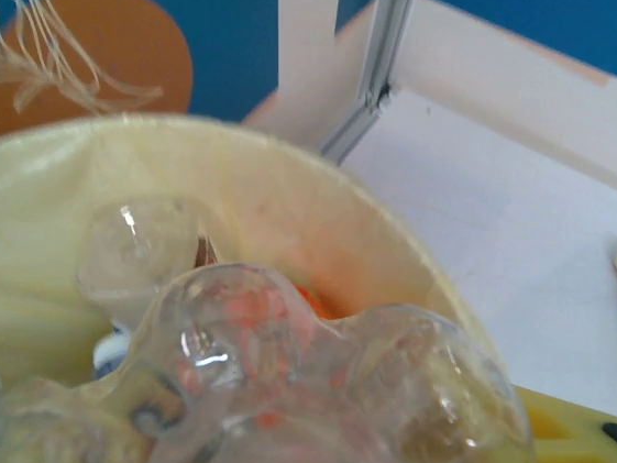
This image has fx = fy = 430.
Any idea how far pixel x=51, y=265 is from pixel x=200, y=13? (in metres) 0.189
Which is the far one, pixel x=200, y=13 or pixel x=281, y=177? pixel x=200, y=13
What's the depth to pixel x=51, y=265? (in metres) 0.237
